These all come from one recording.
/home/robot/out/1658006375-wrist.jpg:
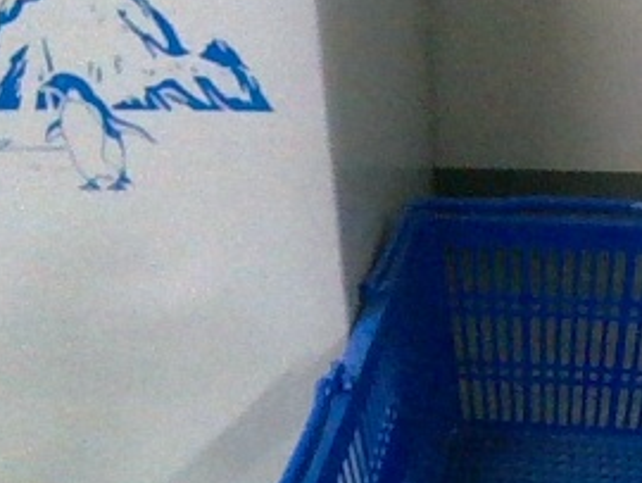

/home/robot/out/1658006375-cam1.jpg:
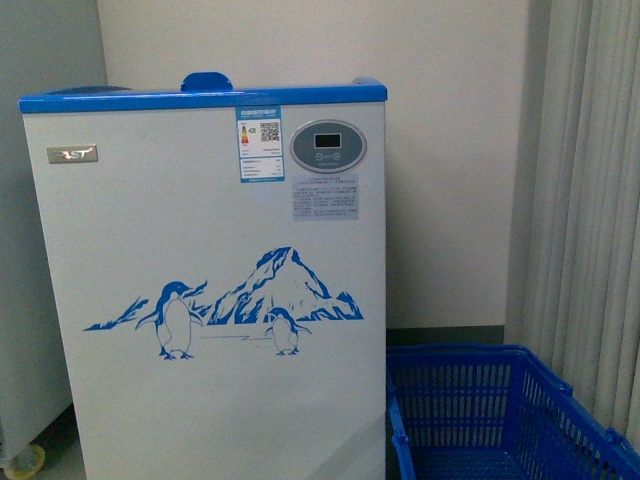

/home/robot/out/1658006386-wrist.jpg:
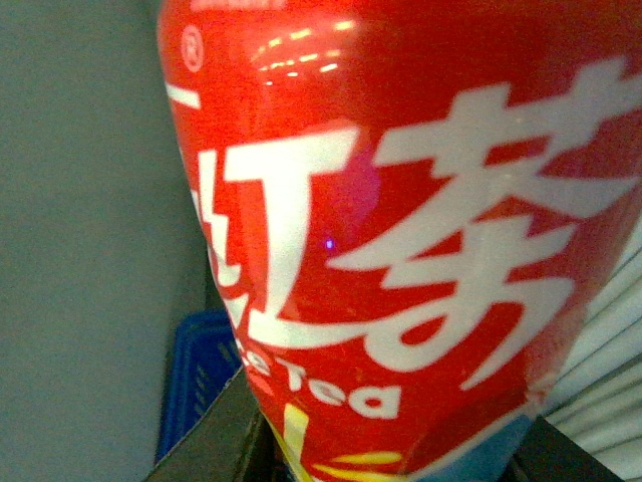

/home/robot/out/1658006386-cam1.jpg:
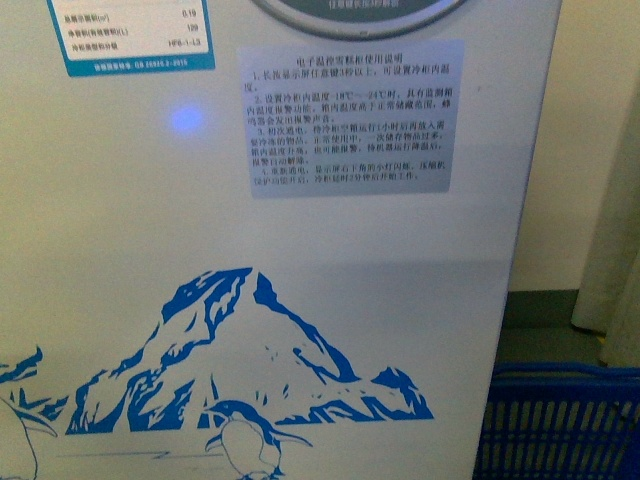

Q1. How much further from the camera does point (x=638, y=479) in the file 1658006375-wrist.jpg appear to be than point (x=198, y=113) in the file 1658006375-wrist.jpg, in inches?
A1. roughly 7.8 inches

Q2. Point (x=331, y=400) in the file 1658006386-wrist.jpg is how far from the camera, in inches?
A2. roughly 2.4 inches

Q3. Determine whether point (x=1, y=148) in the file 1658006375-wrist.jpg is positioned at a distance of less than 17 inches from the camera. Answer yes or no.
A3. no

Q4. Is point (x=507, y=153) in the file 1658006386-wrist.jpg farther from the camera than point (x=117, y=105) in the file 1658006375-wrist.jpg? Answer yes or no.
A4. no

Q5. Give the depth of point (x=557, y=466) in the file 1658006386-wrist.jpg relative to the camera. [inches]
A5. roughly 2.4 inches

